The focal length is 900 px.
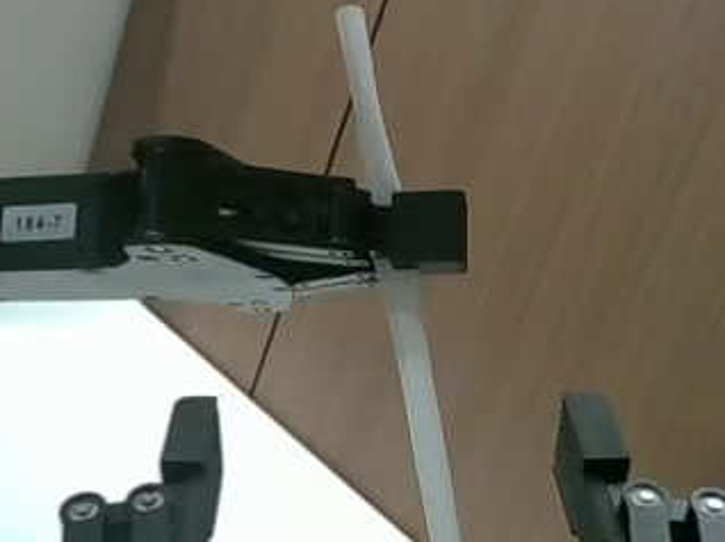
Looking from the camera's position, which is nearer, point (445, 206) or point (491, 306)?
point (445, 206)

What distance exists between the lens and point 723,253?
51.4 centimetres

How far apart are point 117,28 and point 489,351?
81.7 centimetres

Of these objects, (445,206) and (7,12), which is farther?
(7,12)

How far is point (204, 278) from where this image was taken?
0.247 meters

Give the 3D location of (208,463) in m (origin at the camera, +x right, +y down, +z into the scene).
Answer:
(-0.028, 0.035, 0.160)

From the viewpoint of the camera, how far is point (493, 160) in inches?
26.04

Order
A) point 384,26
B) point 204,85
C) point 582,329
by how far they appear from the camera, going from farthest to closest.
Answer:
point 204,85 → point 384,26 → point 582,329

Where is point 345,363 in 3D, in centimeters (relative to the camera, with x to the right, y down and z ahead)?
(-1.5, 7.7, 74.0)

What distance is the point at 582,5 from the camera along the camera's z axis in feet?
2.005

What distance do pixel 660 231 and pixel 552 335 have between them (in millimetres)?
104

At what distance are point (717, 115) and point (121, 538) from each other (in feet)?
1.535

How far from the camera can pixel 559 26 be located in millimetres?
624

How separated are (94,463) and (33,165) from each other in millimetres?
717

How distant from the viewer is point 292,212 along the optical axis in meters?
0.223

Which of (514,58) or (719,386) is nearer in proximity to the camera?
(719,386)

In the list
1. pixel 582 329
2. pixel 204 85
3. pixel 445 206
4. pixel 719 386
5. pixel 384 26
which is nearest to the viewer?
pixel 445 206

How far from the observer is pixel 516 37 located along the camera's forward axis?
656 millimetres

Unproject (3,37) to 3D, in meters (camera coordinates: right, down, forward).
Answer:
(-0.453, -0.295, 1.122)

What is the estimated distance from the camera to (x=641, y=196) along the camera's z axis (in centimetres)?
55.6

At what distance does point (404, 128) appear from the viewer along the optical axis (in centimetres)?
74.6

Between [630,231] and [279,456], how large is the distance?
33.2 cm

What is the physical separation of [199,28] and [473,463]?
65.3cm
